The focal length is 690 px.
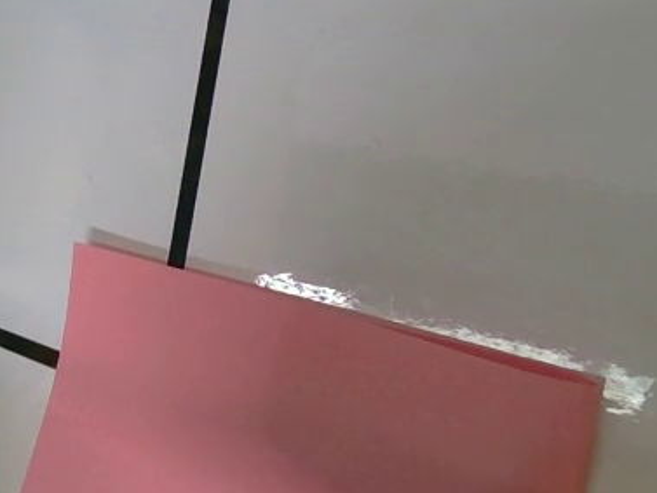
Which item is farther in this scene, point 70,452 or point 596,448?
point 70,452

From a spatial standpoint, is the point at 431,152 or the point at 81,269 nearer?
the point at 431,152

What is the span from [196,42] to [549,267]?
0.233ft

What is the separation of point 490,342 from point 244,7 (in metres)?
0.068

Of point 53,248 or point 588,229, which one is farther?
point 53,248

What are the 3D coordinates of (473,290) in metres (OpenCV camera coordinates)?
(0.020, 0.006, 0.097)

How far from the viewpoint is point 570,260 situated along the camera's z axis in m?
0.091

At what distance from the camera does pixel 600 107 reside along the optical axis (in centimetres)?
9.1

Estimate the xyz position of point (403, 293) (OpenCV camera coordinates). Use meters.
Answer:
(0.011, 0.007, 0.101)

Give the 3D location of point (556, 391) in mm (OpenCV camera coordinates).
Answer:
(30, 19, 91)

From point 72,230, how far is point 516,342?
0.286 ft

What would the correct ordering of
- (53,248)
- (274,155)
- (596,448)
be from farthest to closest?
(53,248) > (274,155) > (596,448)

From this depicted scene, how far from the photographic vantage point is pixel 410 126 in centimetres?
10.2

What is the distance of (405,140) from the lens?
0.103 meters

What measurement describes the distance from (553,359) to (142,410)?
7.3 cm

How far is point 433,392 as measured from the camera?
0.323 ft

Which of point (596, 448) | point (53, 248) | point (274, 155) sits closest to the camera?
point (596, 448)

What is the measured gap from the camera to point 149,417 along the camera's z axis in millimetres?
122

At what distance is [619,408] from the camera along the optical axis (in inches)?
3.45

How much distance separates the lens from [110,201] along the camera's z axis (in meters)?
0.129

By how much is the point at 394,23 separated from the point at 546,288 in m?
0.044

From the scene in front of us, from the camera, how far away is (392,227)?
103 millimetres

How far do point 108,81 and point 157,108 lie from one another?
0.55 inches
